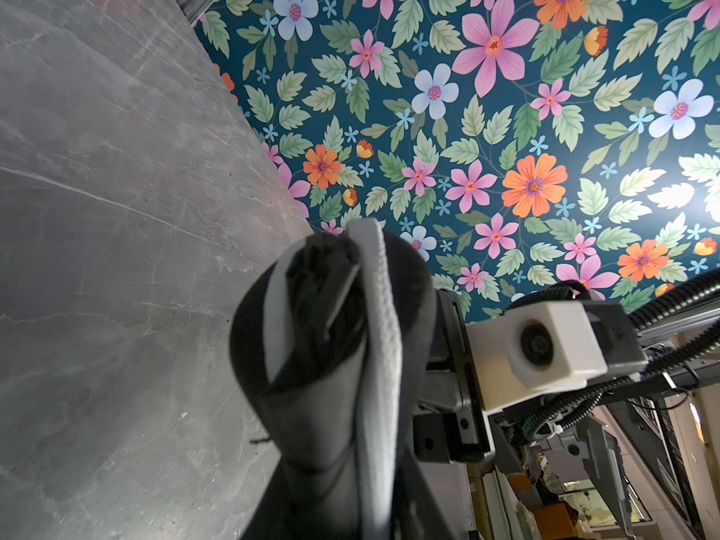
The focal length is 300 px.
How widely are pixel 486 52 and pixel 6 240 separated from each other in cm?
69.6

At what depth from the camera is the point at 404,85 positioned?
0.600m

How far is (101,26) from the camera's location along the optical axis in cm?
37.0

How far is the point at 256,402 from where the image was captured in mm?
61

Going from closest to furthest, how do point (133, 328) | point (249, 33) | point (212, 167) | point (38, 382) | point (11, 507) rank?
point (11, 507)
point (38, 382)
point (133, 328)
point (212, 167)
point (249, 33)

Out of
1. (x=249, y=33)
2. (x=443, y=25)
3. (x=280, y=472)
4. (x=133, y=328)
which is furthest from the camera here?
(x=249, y=33)

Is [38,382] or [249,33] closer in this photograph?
[38,382]

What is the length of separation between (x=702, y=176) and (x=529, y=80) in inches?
14.69

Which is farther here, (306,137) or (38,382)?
(306,137)

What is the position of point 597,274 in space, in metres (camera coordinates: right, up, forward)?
(0.531, -0.011, 0.687)

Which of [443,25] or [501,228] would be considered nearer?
[443,25]

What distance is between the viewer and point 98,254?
26.1 centimetres

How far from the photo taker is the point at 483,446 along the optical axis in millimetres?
181

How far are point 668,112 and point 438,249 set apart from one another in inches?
18.16

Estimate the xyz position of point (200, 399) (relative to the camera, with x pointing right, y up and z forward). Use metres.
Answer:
(-0.157, -0.119, 0.291)

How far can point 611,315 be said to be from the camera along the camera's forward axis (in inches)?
4.99

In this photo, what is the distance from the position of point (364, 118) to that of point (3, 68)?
0.511 metres

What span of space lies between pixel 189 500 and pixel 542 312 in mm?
297

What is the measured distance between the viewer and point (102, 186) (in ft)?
0.947

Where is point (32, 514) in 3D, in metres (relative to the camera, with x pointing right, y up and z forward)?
(-0.192, -0.134, 0.170)

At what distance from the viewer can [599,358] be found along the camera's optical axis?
0.379 feet

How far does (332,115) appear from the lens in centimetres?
64.0

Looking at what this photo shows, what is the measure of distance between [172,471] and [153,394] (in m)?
0.061
